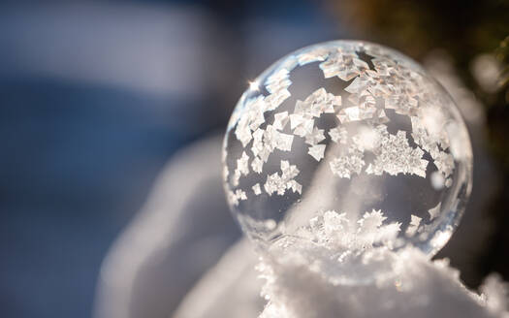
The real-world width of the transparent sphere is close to 5.0 cm.
